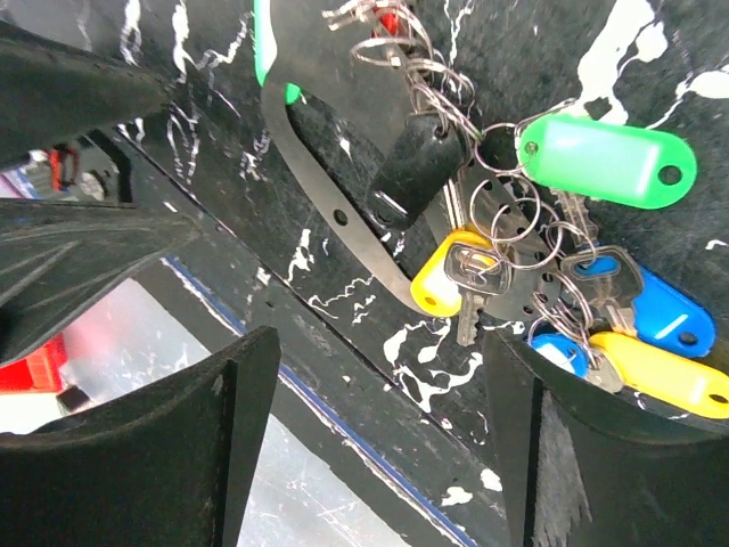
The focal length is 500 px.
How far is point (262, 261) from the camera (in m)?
0.273
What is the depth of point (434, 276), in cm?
19.4
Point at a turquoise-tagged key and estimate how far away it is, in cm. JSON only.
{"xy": [263, 39], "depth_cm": 19.1}
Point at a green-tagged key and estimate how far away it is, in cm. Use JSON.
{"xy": [629, 165], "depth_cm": 13.8}
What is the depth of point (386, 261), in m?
0.213
